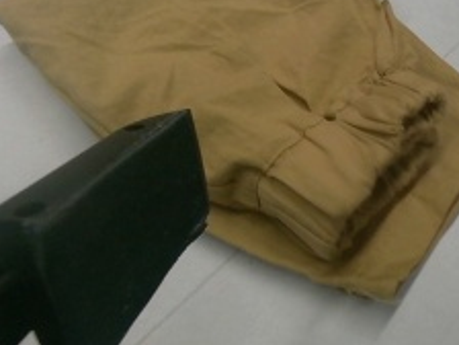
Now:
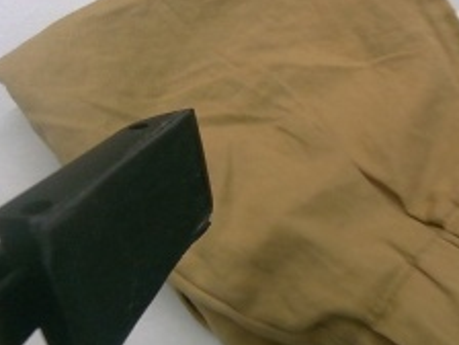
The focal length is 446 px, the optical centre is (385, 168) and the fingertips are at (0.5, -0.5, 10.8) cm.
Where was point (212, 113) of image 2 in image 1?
[161, 43]
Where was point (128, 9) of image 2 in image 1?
out of view
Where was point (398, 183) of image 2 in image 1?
[304, 91]
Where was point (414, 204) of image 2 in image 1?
[317, 106]
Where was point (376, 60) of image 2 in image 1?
[296, 7]
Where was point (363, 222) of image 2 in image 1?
[270, 112]
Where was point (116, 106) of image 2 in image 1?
[85, 35]
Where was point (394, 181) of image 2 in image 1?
[301, 90]
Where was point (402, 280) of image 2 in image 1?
[293, 144]
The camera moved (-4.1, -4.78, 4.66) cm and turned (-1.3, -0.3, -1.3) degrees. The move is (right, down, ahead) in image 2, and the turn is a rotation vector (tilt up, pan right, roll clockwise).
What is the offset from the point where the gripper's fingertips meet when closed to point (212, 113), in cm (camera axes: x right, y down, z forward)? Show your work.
In image 1: (161, 43)
Lens distortion: small
Without the rotation = (161, 43) rotated by (1.3, 0.3, 1.3) degrees = (165, 27)
Shift in y = 27 - 113 = -86 px
Pixels from centre = 27 - 168 = -141 px
Depth = (focal length * move down - pixels from centre * move ahead) / shift = (446 * (-4.78) - (-141) * 4.66) / (-86) = (-2131.88 - (-657.06)) / (-86) = -1474.82 / (-86) = 17.1 cm
Right of the camera = (x - centre x) * depth / focal length = (212 - 385) * 17.1 / 446 = -6.6 cm
Down from the camera = (y - centre y) * depth / focal length = (113 - 168) * 17.1 / 446 = -2.1 cm
From the fingertips = (right, down, depth) - fingertips = (-6.6, -2.1, 17.1) - (0.5, -0.5, 10.8) = (-7.1, -1.6, 6.3) cm
Between the fingers? no
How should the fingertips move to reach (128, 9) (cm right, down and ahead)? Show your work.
In image 1: out of view, so can't triangulate
Estimated depth: about 17.5 cm
Right of the camera = (x - centre x) * depth / focal length = (128 - 385) * 17.5 / 446 = -10.1 cm
Down from the camera = (y - centre y) * depth / focal length = (9 - 168) * 17.5 / 446 = -6.2 cm
From the fingertips = (right, down, depth) - fingertips = (-10.1, -6.2, 17.5) - (0.5, -0.5, 10.8) = (-10.6, -5.7, 6.7) cm
Between the fingers? no
